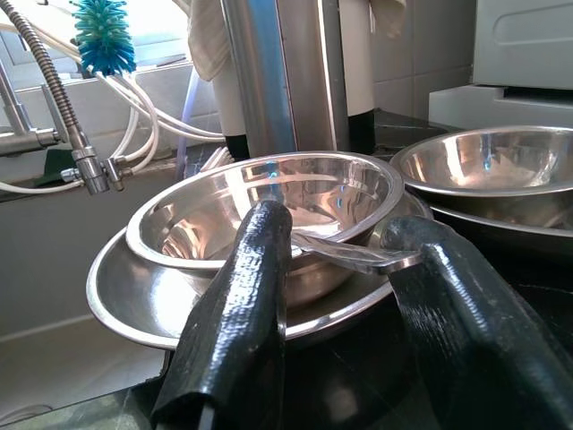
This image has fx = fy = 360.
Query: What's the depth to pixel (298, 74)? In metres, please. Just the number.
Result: 0.333
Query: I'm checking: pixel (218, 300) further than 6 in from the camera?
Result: no
